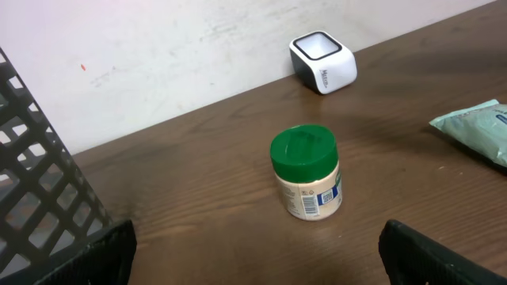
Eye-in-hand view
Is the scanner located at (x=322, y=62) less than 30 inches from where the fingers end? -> Yes
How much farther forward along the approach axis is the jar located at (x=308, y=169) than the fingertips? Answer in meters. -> Roughly 0.131 meters
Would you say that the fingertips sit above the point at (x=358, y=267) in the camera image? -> Yes
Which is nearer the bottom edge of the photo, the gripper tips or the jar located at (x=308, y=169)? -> The gripper tips
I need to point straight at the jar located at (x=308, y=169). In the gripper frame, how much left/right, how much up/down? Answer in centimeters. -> 4.9 centimeters to the right; 5.4 centimeters down
